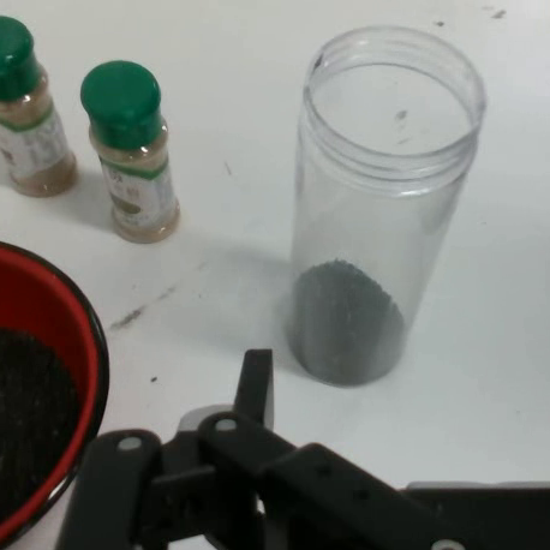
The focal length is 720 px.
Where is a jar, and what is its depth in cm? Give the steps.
Position in the image: (381, 215)
Opposite edges: (296, 190), (449, 223)
Size in pixels = √((449 - 296)² + (223 - 190)²) = 157 px
Physical size ≈ 6.2 cm
Depth = focal length · physical size / size in pixels = 720 · 6.2 / 157 = 28.4 cm
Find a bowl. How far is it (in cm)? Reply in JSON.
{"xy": [61, 299], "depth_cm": 33.1}
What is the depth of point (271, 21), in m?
0.52
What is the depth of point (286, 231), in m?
0.43
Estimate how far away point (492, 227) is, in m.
0.44
